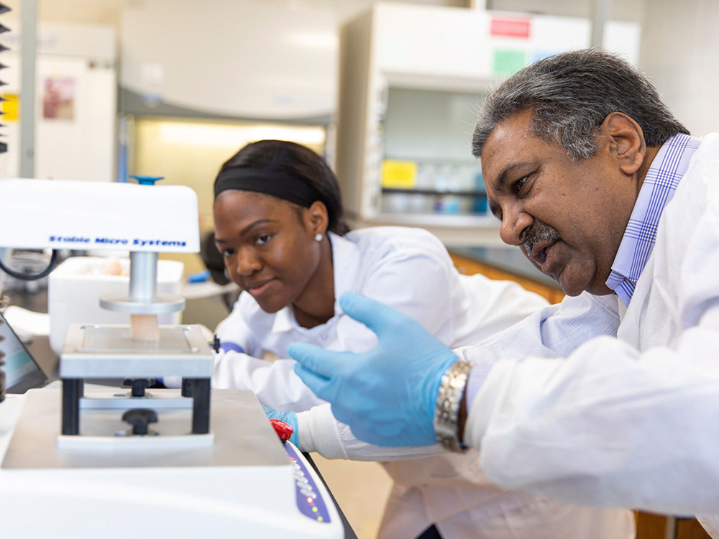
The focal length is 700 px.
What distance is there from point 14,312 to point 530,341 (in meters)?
1.38

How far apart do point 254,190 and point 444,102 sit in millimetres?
3018

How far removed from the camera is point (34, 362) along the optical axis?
128 cm

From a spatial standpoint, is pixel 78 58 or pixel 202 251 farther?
pixel 78 58

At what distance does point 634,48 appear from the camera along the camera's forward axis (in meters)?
4.29

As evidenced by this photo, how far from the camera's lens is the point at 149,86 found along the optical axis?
3809mm

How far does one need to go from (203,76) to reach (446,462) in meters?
3.08

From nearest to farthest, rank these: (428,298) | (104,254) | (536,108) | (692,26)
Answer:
(536,108), (428,298), (104,254), (692,26)

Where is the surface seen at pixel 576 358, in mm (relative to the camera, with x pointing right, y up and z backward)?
(201, -83, -651)

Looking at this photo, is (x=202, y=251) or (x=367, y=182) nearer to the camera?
(x=202, y=251)

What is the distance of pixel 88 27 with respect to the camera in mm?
3693

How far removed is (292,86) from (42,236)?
11.5 feet

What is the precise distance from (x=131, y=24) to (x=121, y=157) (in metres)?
0.70

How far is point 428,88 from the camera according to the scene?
422 centimetres

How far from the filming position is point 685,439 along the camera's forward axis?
2.02 ft

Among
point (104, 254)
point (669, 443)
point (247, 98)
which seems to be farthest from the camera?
point (247, 98)

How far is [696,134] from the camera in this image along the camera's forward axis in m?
2.65

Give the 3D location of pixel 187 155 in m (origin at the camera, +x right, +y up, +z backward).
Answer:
(-0.97, 0.64, -3.97)

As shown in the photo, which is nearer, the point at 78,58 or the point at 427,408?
the point at 427,408

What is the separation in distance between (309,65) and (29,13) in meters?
2.31

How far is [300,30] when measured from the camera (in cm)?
400

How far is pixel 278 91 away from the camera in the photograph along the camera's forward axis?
402 cm

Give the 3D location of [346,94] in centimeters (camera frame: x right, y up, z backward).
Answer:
(-8, 114, -457)
